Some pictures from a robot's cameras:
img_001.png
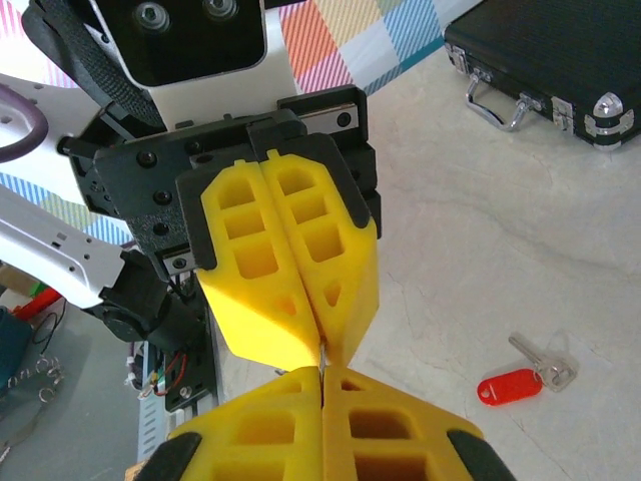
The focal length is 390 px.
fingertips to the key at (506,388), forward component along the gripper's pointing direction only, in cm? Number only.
15.8
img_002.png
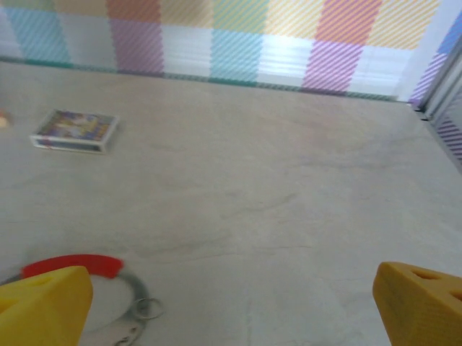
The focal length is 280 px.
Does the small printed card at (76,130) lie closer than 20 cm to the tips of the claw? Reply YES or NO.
NO
